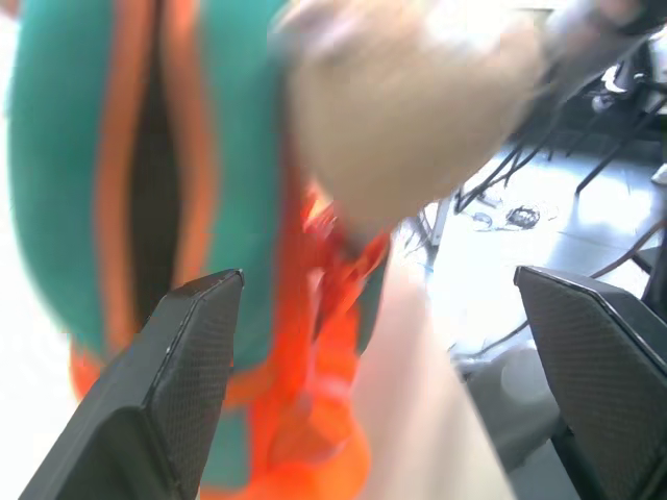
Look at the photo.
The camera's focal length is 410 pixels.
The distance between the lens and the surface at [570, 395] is 8.1 cm.
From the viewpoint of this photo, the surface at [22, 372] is 30.3 cm away.
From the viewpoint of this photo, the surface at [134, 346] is 6.5 cm away.
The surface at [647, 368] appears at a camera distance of 6.1 cm.
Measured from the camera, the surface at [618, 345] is 6.7 cm away.
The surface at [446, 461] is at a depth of 25.9 cm.
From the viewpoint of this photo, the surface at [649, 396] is 6.1 cm away.
